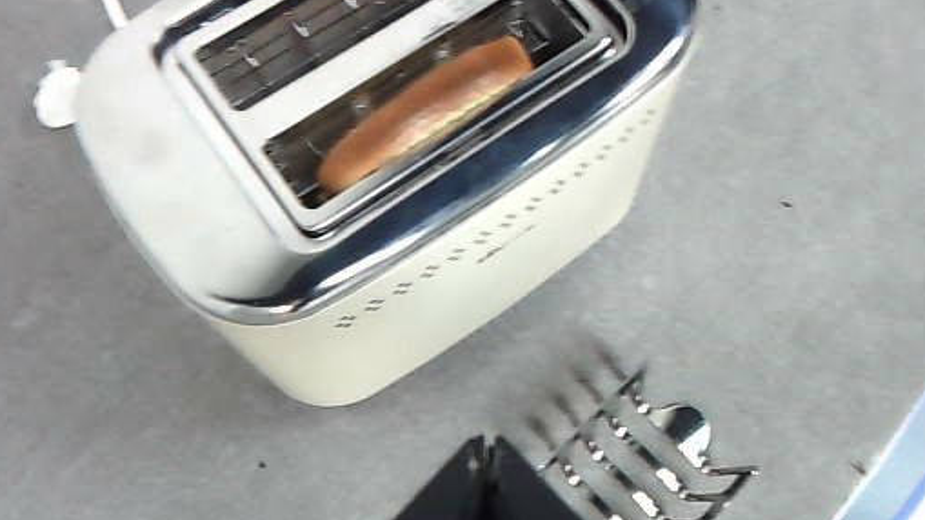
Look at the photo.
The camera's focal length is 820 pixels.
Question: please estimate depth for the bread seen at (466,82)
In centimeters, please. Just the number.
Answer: 32.8

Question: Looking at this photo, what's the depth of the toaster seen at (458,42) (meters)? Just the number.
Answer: 0.358

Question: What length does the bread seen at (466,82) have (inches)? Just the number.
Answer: 3.9

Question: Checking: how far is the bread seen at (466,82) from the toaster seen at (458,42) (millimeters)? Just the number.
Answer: 39

